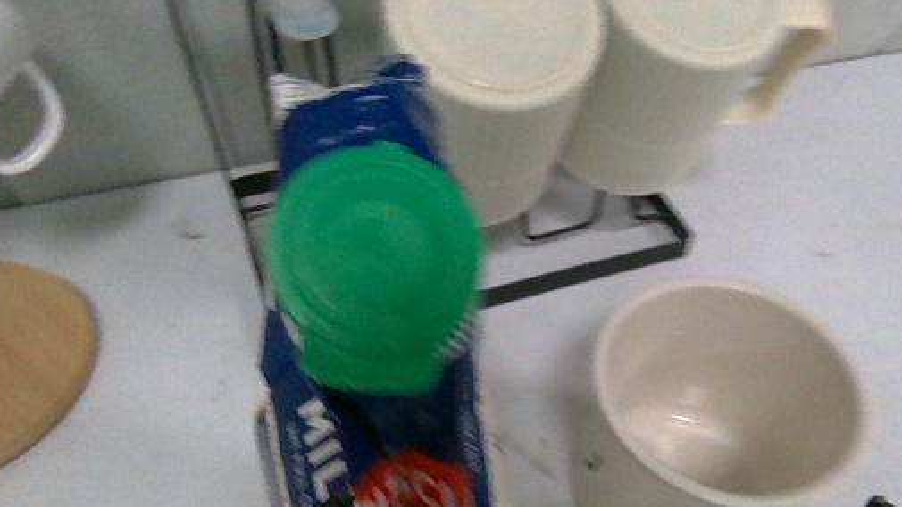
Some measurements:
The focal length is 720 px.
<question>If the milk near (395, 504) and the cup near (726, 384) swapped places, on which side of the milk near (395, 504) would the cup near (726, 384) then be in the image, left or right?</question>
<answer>left</answer>
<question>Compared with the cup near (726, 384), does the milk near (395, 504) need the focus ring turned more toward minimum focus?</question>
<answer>yes</answer>
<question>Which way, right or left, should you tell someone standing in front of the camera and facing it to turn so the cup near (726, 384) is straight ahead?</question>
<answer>left</answer>
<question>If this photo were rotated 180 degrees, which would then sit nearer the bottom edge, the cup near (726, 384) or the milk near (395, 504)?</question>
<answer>the cup</answer>
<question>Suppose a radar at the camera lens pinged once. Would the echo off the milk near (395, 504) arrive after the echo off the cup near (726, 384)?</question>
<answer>no</answer>
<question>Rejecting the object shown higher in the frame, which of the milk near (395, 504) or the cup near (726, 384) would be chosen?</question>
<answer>the milk</answer>
